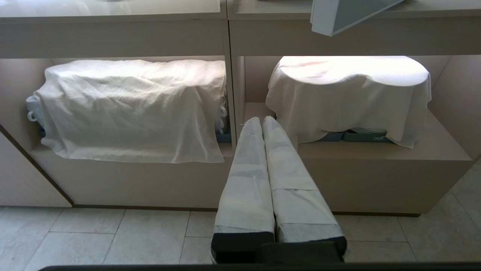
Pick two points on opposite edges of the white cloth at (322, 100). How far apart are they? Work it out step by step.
Physical size: about 54.7 cm
Endpoints: (266, 100), (427, 102)
Size in pixels = sqrt((427 - 266)^2 + (102 - 100)^2) = 161 px
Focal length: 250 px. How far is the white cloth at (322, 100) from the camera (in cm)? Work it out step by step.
Depth = focal length * physical size / size in pixels = 250 * 54.7 / 161 = 84.9 cm
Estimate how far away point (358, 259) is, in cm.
101.0
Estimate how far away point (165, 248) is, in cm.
107.1
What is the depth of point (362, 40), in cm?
58.5
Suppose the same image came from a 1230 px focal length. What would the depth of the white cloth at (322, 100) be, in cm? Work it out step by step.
Depth = focal length * physical size / size in pixels = 1230 * 54.7 / 161 = 417.9 cm
